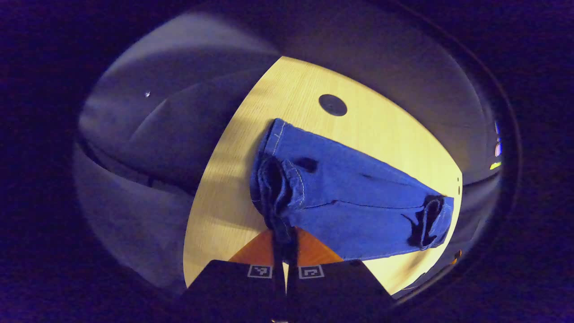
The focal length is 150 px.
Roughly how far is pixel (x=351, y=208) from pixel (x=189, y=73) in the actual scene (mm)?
Straight line: 409 millimeters.

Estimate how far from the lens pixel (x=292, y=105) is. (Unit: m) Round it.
It's about 0.22 meters away.

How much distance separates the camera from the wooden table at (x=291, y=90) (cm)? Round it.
It's about 23 centimeters away.

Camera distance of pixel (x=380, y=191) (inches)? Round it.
That's 7 inches.

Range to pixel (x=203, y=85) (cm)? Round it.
The camera is 25 centimeters from pixel (x=203, y=85).

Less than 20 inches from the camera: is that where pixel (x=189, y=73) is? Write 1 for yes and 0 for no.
1

